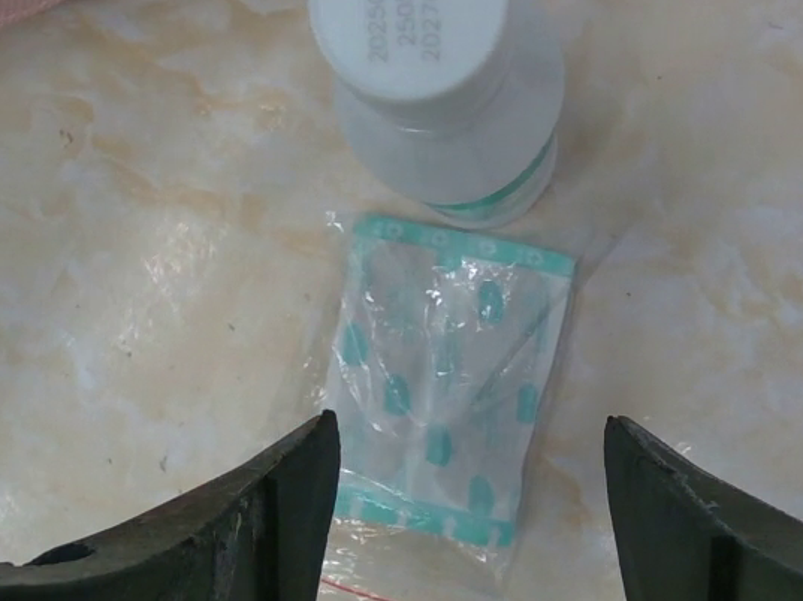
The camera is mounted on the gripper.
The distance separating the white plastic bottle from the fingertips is 85 mm.
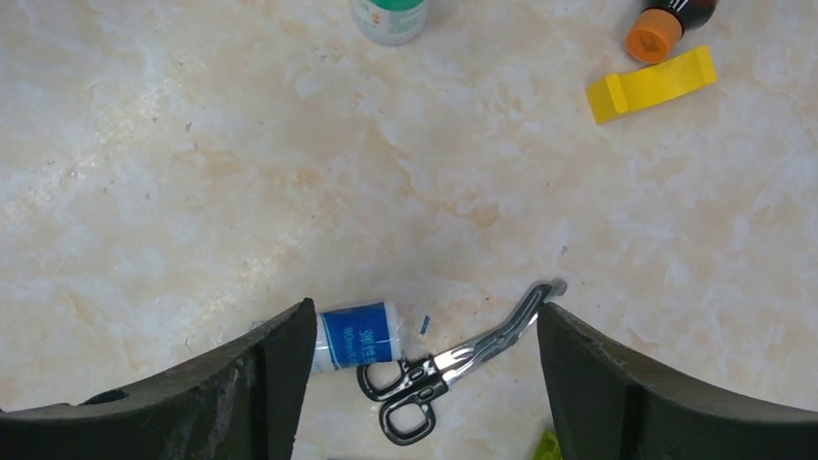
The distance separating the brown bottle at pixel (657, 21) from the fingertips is 240 mm.
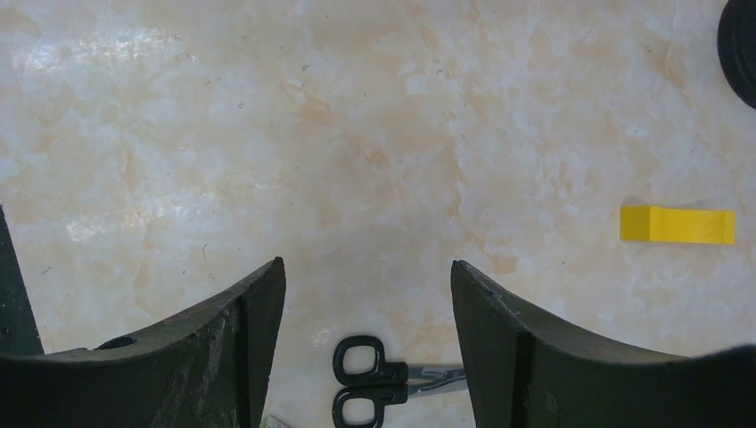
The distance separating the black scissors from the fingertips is 129 mm.
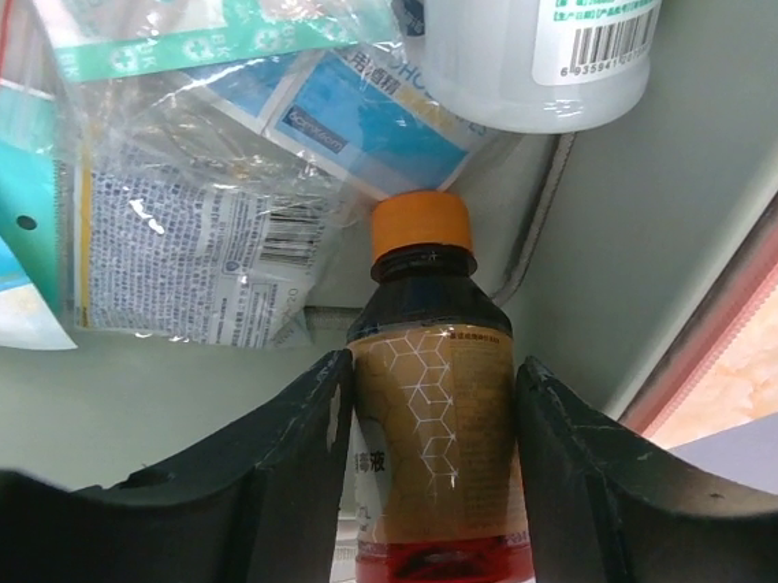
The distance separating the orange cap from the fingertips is 39 mm.
